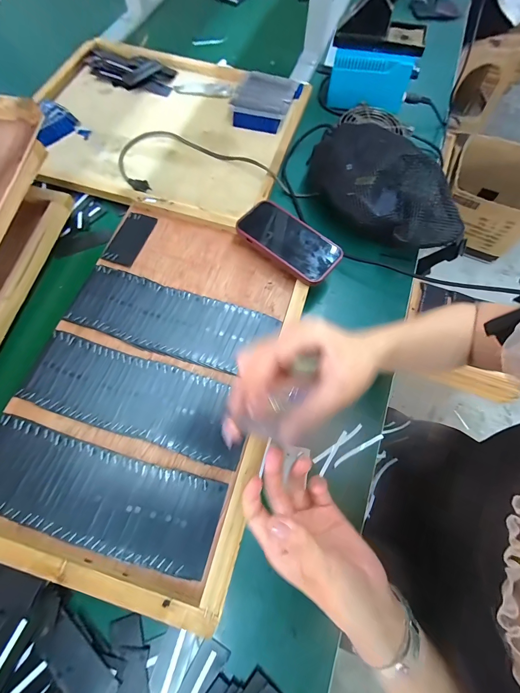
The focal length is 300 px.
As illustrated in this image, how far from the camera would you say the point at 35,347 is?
17.05 inches

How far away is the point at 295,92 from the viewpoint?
60.6cm

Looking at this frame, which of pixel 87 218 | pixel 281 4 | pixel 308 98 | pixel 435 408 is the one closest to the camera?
pixel 87 218

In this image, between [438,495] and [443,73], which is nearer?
[438,495]

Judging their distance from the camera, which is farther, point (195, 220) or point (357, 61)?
point (357, 61)

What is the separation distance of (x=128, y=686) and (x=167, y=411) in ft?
0.864

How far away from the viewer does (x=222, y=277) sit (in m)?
0.440

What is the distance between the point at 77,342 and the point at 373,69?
69.3 centimetres

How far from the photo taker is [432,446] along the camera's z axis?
52.2 cm

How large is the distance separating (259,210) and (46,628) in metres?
0.542

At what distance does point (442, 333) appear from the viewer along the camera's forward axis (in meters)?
0.332

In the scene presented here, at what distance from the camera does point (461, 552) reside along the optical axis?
16.90 inches

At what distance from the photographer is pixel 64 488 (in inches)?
12.93

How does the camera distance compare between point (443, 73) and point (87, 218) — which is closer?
point (87, 218)

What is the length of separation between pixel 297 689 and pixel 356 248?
56.5cm

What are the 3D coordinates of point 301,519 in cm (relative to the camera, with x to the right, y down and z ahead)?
(3.6, 15.1, 26.4)

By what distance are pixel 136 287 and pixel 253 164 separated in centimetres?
31.0

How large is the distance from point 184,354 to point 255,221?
0.220 meters

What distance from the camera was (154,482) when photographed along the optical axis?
33.4 centimetres

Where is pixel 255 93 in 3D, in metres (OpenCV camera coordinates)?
(-0.009, -0.503, 0.598)

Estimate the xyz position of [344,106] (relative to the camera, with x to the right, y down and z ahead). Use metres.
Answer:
(0.171, -0.483, 0.608)

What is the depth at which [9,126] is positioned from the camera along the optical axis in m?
0.386

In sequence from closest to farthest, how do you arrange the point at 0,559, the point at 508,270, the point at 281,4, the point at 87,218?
the point at 0,559 < the point at 87,218 < the point at 281,4 < the point at 508,270
